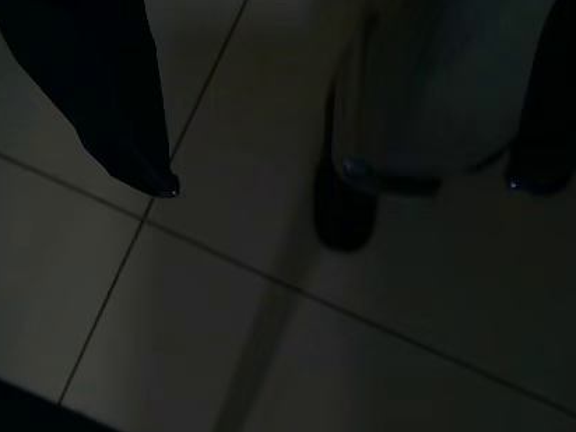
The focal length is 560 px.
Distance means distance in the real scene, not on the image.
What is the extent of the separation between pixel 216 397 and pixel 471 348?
29.9 cm

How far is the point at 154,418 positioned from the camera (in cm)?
62.2

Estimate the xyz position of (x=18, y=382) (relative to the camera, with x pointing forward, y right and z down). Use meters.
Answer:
(0.631, -0.311, 0.192)

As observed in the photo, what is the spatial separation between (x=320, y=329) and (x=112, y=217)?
0.888 feet

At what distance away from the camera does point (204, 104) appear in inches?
25.43

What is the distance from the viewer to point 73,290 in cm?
63.6

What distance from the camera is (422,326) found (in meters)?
0.625

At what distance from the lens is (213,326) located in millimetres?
627

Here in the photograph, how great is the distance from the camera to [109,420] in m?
0.624

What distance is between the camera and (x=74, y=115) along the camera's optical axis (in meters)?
0.085

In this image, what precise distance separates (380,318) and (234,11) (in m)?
0.388

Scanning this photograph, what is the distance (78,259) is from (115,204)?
7.5 centimetres

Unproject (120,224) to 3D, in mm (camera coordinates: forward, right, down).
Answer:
(638, -191, 10)

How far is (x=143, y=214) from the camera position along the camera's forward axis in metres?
0.639

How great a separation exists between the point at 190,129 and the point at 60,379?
12.80 inches

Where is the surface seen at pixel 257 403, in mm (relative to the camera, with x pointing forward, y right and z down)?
(620, -34, 214)

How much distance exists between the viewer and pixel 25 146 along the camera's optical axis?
2.143ft

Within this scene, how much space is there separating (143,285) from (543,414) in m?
0.486
